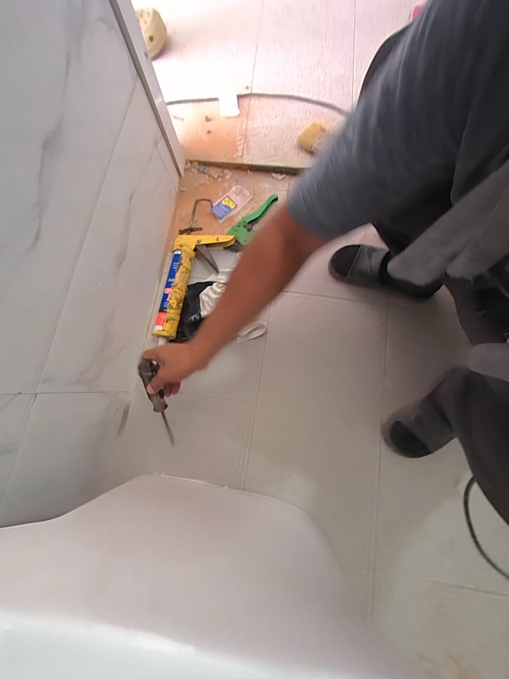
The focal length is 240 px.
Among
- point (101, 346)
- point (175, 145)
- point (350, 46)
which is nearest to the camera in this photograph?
point (101, 346)

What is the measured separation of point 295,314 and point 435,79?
1.584 ft

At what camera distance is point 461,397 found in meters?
0.441

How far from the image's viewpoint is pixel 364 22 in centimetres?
82.8

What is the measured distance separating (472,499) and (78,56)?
3.942 feet

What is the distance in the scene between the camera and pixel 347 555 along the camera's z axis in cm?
50.8

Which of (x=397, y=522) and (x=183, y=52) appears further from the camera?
(x=183, y=52)

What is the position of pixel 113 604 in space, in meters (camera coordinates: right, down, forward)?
(-0.119, 0.223, 0.202)

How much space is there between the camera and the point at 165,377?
16.45 inches

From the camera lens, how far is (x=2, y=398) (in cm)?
30.7

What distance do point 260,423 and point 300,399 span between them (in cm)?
11.2

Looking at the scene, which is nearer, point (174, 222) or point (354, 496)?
point (354, 496)

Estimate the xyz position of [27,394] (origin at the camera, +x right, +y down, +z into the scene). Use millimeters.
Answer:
(-318, 76, 339)

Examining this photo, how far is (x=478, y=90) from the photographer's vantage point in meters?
0.150

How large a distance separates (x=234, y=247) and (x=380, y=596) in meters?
0.860

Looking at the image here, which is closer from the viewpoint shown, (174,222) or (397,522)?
(397,522)

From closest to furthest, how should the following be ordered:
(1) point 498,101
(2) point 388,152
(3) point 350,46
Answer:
(1) point 498,101 < (2) point 388,152 < (3) point 350,46

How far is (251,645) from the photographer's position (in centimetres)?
18.6

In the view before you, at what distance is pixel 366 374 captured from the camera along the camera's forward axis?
1.944ft

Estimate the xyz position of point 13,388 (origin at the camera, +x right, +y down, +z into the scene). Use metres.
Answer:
(-0.316, 0.064, 0.318)

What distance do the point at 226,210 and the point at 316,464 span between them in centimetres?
70.1

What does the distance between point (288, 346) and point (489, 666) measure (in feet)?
2.481

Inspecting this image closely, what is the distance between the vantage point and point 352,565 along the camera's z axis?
50.5 centimetres
